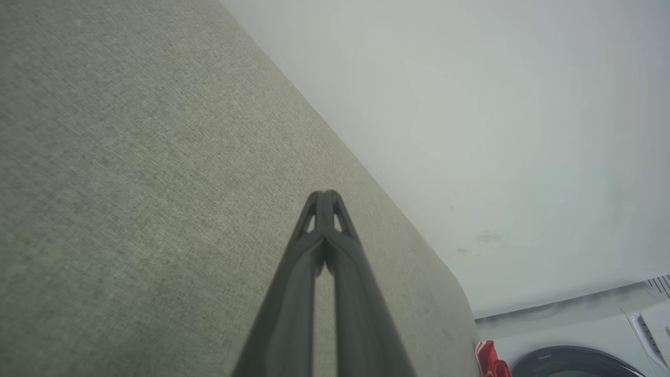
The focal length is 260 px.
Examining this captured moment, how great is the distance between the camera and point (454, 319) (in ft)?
1.483

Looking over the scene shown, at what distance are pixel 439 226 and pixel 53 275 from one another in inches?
33.56

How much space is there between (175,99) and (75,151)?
0.086m

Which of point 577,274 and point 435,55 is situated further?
point 577,274

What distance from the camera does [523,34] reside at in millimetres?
499

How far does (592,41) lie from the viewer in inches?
19.36

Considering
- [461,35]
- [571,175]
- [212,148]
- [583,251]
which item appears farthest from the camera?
[583,251]

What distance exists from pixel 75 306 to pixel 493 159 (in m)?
0.776

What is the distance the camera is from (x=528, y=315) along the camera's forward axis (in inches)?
41.15

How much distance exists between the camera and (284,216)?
0.789ft

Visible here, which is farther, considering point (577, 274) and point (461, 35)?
point (577, 274)

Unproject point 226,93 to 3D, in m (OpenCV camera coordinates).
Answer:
(-0.109, -0.086, 0.260)

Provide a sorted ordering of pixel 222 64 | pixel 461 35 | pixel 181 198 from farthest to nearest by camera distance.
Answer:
1. pixel 461 35
2. pixel 222 64
3. pixel 181 198

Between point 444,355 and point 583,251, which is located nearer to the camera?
point 444,355

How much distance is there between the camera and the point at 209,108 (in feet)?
0.756

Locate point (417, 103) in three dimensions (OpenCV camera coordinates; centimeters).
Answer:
(19.6, -17.5, 59.9)

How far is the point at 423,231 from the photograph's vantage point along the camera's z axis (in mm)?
834

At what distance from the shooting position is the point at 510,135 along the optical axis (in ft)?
2.034

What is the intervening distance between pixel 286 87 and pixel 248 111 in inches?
5.02

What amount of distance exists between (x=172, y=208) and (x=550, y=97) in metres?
0.744

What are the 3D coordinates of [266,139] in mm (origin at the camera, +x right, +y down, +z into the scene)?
(-72, -42, 275)

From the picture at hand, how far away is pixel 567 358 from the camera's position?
2.839ft

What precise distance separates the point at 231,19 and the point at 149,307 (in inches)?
14.95
